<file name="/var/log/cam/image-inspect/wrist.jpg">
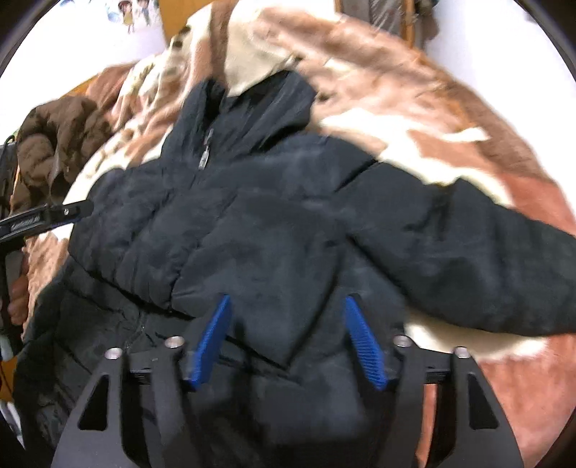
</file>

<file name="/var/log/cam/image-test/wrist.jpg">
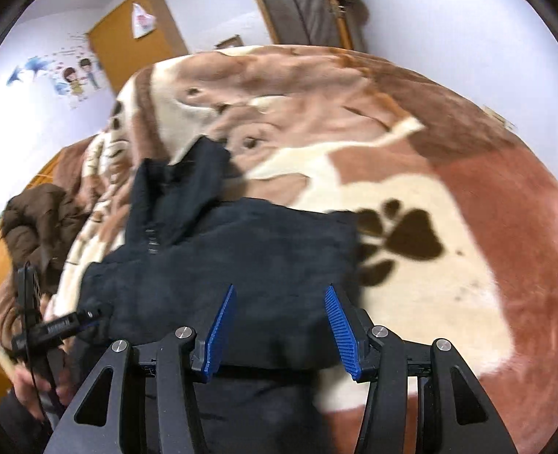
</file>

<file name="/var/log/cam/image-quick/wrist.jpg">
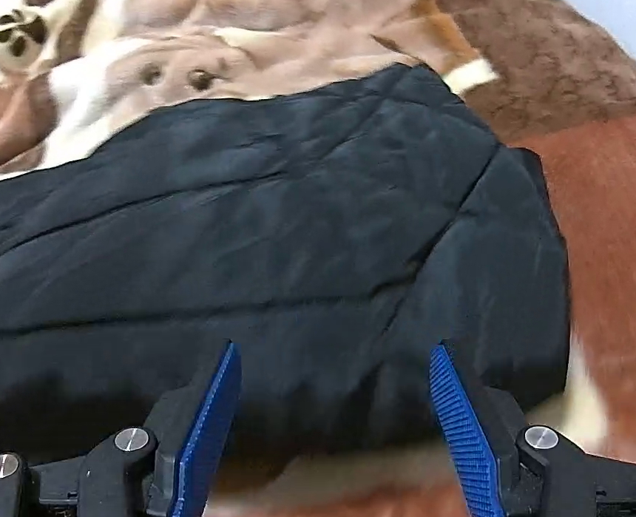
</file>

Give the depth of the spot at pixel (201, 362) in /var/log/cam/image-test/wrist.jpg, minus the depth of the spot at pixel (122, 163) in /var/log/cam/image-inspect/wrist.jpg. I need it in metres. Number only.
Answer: -0.355
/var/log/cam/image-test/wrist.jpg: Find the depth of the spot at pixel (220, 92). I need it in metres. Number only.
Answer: 0.516
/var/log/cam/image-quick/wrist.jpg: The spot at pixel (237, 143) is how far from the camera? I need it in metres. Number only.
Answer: 0.304
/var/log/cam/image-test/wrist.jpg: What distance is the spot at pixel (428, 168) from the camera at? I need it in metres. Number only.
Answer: 0.258
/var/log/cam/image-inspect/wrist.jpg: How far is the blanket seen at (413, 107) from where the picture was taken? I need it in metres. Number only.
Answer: 0.380
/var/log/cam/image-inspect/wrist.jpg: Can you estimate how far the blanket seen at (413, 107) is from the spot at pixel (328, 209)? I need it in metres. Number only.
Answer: 0.414
